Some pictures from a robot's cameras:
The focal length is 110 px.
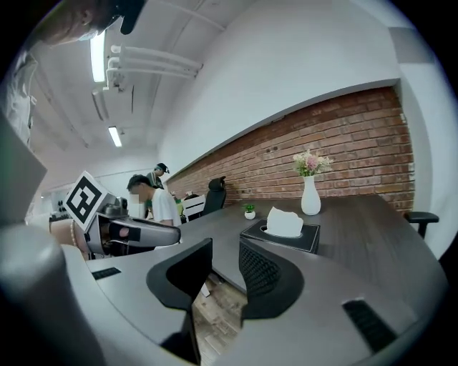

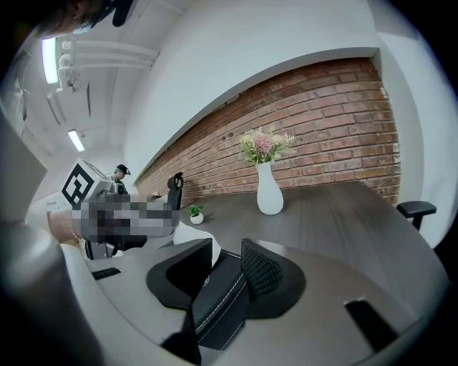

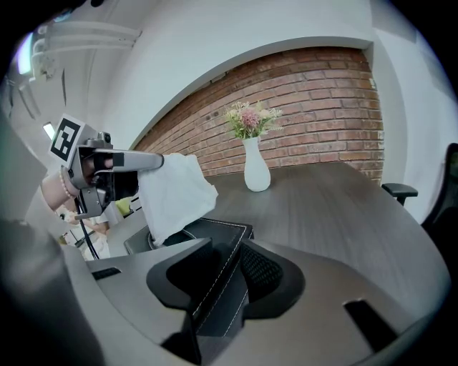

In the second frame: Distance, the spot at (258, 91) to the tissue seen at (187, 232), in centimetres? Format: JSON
{"estimate_cm": 81.3}
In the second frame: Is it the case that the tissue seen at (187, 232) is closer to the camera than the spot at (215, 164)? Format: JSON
{"estimate": true}
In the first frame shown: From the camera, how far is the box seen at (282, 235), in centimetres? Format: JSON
{"estimate_cm": 25.3}
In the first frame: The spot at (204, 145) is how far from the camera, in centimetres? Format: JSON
{"estimate_cm": 140.5}
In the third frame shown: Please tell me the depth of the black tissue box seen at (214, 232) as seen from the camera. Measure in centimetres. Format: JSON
{"estimate_cm": 13.8}
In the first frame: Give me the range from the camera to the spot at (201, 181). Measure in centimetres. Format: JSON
{"estimate_cm": 191.5}
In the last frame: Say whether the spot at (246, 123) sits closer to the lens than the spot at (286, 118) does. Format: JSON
{"estimate": true}
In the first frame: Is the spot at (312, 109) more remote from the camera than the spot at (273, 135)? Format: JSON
{"estimate": false}
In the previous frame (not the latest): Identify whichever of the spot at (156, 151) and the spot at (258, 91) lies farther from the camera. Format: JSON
{"estimate": "spot at (156, 151)"}
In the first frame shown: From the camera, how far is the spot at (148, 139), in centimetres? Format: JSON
{"estimate_cm": 330.8}
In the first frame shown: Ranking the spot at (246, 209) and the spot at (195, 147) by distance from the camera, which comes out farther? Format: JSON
{"estimate": "spot at (195, 147)"}
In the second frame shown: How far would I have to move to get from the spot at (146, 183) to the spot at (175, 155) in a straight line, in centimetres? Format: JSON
{"estimate_cm": 175.0}
